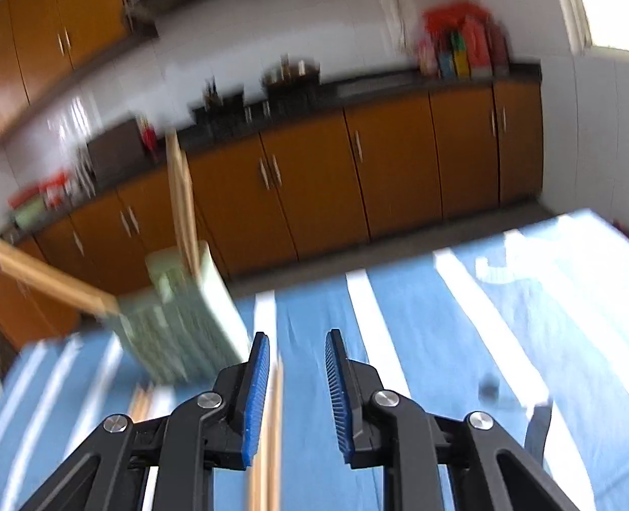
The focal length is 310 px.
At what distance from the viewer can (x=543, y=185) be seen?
4.979ft

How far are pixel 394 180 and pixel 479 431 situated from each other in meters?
1.489

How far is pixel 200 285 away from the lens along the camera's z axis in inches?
9.95

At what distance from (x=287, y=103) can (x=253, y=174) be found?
0.436m

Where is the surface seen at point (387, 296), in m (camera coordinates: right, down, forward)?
(0.097, 0.053, 0.404)

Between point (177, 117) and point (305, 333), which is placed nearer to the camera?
point (305, 333)

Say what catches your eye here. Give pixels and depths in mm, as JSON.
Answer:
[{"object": "tabletop", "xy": [451, 338], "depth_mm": 319}]

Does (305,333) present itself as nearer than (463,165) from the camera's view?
Yes

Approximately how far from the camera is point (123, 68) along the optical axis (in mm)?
1450

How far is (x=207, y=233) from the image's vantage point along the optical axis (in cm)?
149.7

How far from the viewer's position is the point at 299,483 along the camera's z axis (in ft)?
0.721

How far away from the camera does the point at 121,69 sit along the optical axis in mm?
1452

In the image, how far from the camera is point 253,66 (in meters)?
1.587

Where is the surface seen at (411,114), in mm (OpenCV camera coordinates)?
(450, -647, 1285)

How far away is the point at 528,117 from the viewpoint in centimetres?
129.6

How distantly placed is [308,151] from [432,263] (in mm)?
1041

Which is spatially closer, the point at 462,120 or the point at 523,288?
the point at 523,288

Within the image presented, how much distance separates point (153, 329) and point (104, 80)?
209.2cm
